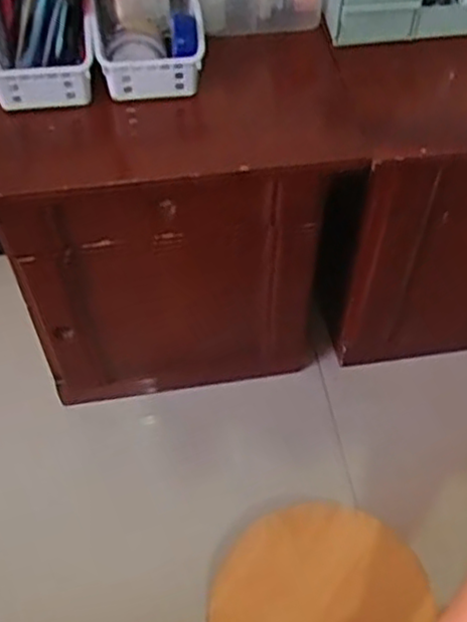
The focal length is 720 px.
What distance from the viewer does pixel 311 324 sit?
109.5 cm

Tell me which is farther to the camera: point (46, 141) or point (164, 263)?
point (164, 263)

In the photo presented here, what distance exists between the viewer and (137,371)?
112.4cm

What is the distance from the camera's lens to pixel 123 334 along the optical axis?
41.17 inches

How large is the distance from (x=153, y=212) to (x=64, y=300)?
6.95 inches

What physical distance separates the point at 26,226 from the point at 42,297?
12.7 cm

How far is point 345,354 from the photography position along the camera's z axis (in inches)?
46.04

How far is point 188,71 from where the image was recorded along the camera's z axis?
846 mm

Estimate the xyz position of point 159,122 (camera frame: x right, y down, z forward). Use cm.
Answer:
(-8.5, -21.8, 87.9)

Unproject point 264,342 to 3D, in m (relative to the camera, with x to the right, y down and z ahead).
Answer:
(0.048, 0.050, 1.130)

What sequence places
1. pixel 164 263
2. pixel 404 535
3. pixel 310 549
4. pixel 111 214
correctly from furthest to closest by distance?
pixel 404 535
pixel 164 263
pixel 111 214
pixel 310 549

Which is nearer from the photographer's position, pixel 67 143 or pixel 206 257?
pixel 67 143

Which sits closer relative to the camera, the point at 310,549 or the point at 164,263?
the point at 310,549

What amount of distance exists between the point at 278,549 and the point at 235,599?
72 mm

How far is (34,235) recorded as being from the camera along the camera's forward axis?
848mm

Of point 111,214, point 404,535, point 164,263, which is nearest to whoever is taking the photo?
point 111,214

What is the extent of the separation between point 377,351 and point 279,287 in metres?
0.235

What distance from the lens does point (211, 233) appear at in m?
0.912

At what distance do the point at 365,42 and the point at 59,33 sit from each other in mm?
369

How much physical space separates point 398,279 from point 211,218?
11.61 inches

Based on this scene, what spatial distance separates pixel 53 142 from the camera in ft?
2.811

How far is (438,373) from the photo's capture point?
1207 mm

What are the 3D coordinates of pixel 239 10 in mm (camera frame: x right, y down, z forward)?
(8, -360, 918)
